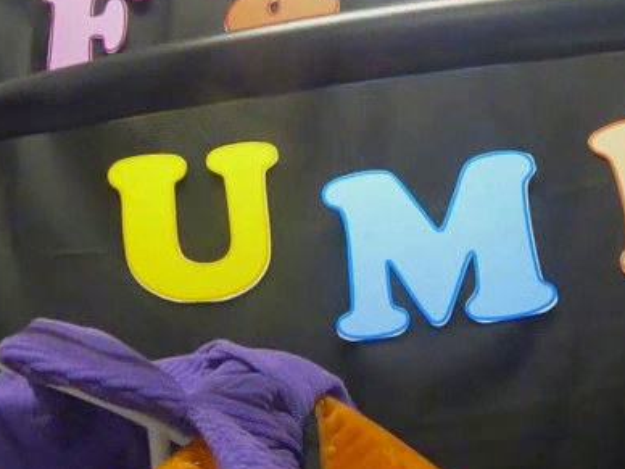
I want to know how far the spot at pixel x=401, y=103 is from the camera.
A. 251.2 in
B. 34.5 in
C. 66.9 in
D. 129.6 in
B
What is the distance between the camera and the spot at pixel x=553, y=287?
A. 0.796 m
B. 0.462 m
A
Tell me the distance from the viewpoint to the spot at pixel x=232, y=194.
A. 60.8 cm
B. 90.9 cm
B
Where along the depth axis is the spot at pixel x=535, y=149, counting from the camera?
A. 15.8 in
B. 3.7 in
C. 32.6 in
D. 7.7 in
C
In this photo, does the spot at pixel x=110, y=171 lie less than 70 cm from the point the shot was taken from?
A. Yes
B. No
B
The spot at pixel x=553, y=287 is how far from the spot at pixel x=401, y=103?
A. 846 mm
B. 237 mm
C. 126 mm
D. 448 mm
D
